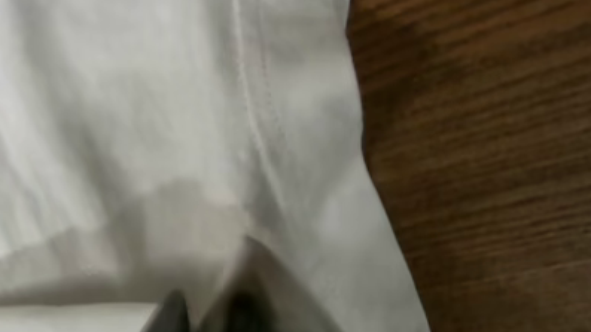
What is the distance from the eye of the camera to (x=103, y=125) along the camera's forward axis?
0.14 metres

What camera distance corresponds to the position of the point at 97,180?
141 millimetres

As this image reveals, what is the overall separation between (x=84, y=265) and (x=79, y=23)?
75 mm

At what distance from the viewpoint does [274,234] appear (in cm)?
12.9

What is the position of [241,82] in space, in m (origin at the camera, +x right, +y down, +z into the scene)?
(-0.014, -0.022, 0.124)

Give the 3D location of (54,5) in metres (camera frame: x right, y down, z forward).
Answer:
(-0.073, -0.049, 0.134)

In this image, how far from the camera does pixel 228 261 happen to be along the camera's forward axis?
135 mm

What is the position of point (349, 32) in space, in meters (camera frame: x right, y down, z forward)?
(0.013, -0.033, 0.119)

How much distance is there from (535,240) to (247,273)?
69 millimetres

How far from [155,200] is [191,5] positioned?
0.06 m

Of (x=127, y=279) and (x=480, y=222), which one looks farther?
(x=127, y=279)

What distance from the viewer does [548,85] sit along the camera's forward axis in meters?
0.11

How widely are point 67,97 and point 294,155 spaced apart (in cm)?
7.3

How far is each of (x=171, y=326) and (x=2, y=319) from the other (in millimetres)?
120

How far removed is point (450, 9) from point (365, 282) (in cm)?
6.8

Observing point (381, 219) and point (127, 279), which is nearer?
point (381, 219)

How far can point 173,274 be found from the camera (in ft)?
0.46

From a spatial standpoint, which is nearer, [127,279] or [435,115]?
[435,115]

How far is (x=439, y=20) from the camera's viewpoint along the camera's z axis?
0.12 m

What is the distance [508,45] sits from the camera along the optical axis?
0.11 m

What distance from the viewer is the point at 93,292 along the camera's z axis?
0.15 meters
